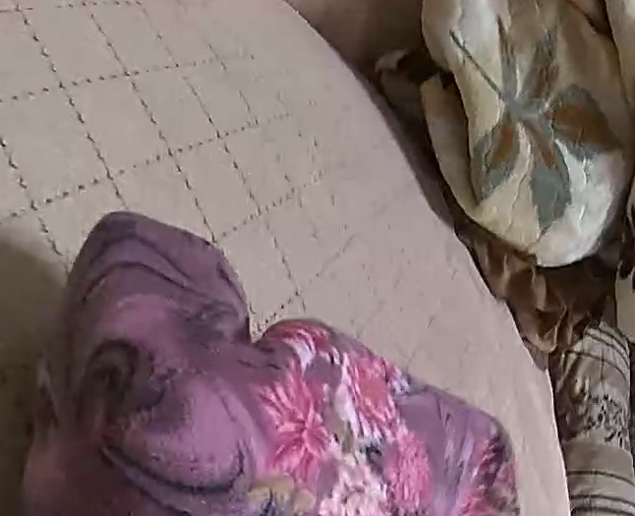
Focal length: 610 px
1. Distance of the spot at pixel 564,450 from the lens, in millimetres?
562 millimeters
2. Distance of the spot at pixel 244,30 from the lens, in millimetres?
325 millimeters
3. Distance of the spot at pixel 32,398 from the lens, in millimetres?
125 millimeters
4. Distance of the spot at pixel 517,19 from the lens, in millimetres?
438 millimeters
5. Distance of the spot at pixel 35,105 from the lens, in millimetres?
168 millimeters
6. Distance of the spot at pixel 1,129 from the lens, in millimetres?
152 millimeters
